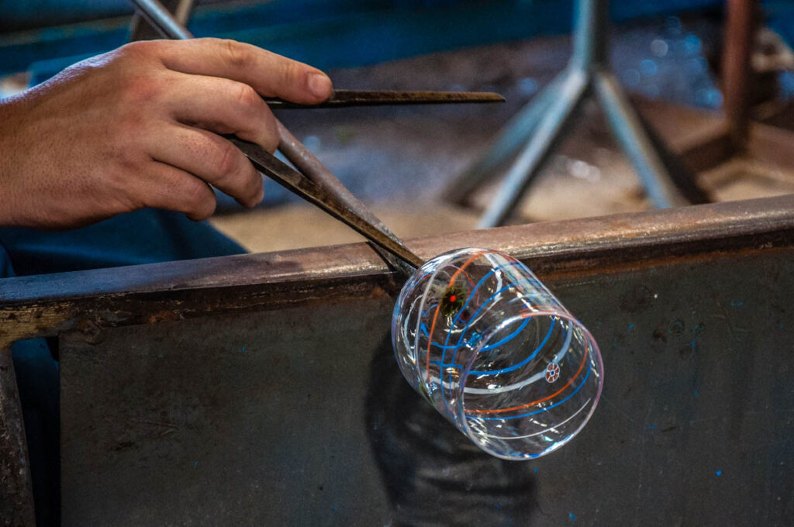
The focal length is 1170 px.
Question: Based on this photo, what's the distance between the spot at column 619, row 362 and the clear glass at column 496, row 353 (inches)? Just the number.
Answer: 3.6

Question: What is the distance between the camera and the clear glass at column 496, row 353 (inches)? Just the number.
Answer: 22.9

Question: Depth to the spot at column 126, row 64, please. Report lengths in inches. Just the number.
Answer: 22.3

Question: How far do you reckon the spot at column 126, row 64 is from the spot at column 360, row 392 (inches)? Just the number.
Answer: 8.0

